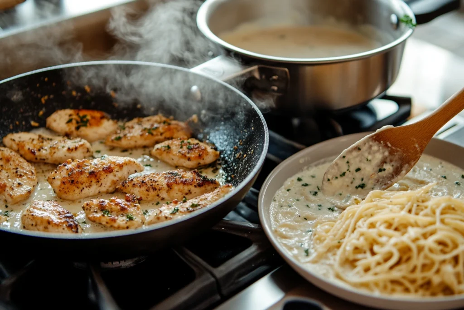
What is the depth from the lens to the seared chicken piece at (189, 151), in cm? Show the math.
Edge pixels: (150, 152), (219, 154)
Real size across the view ≈ 6.7 cm
Apparent size = √((219 - 150)² + (154 - 152)²) = 69 px
Focal length ≈ 780 px
Distance from the camera = focal length × real size / apparent size = 780 × 6.7 / 69 = 75.7 cm
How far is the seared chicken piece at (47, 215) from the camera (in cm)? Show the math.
Edge pixels: (21, 223), (80, 226)
Real size across the view ≈ 4.9 cm
Apparent size = √((80 - 21)² + (226 - 223)²) = 59 px
Distance from the camera = focal length × real size / apparent size = 780 × 4.9 / 59 = 64.8 cm
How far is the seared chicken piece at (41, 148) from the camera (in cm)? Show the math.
Edge pixels: (2, 143), (92, 153)
Real size across the view ≈ 8.8 cm
Apparent size = √((92 - 2)² + (153 - 143)²) = 91 px
Distance from the camera = focal length × real size / apparent size = 780 × 8.8 / 91 = 75.4 cm
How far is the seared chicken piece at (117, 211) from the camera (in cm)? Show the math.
Edge pixels: (86, 217), (141, 209)
Real size across the view ≈ 4.8 cm
Apparent size = √((141 - 86)² + (217 - 209)²) = 56 px
Distance from the camera = focal length × real size / apparent size = 780 × 4.8 / 56 = 66.9 cm
